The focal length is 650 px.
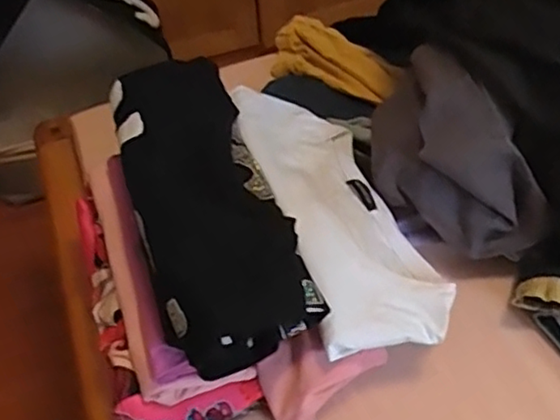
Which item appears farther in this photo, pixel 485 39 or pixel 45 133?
pixel 45 133

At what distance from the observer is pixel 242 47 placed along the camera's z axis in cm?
168.6

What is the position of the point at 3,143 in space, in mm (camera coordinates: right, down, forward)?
(-577, -140, 1374)

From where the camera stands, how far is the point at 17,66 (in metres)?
1.25

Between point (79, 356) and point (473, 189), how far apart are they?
47.2cm

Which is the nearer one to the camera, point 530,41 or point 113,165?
point 530,41

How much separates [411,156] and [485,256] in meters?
0.14

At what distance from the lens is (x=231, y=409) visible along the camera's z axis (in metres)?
0.63

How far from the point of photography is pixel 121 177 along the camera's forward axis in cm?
72.3

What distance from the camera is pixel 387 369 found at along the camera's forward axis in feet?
2.19

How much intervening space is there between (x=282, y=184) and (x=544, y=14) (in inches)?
12.30

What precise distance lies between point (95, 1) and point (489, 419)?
0.99 meters

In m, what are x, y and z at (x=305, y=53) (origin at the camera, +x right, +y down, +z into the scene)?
(0.039, -0.235, 0.977)

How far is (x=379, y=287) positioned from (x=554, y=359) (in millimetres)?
235

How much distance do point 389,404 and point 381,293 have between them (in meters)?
0.18

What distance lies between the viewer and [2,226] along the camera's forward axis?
1.53 metres

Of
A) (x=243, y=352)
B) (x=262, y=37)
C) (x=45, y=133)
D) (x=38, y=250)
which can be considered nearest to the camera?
(x=243, y=352)

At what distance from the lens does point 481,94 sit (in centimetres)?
68.3

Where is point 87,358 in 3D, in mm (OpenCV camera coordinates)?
(-214, 165, 726)

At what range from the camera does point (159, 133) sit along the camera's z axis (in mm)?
674

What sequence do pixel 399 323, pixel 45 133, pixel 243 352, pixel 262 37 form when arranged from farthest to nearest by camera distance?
pixel 262 37
pixel 45 133
pixel 399 323
pixel 243 352

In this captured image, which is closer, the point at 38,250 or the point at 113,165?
the point at 113,165

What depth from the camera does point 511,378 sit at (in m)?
0.71
